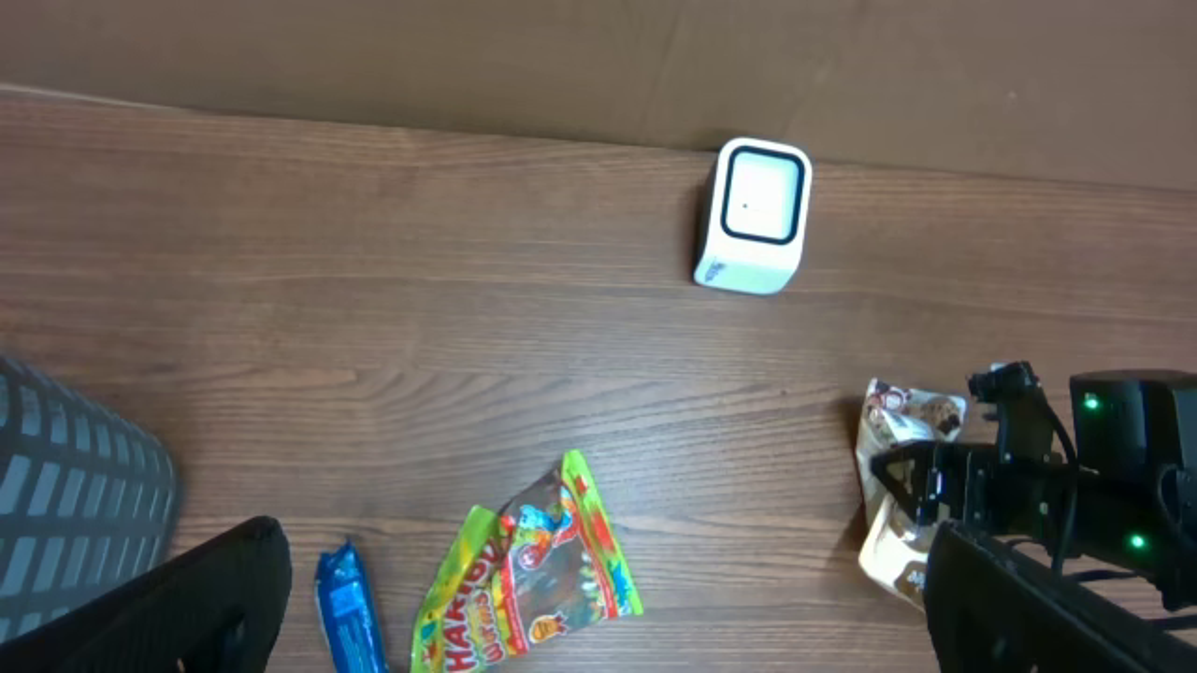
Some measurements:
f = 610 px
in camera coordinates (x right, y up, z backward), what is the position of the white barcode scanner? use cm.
(14.4, 14.7, -55.1)
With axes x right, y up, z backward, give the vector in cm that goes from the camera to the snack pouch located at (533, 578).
(-5.1, -17.6, -44.4)
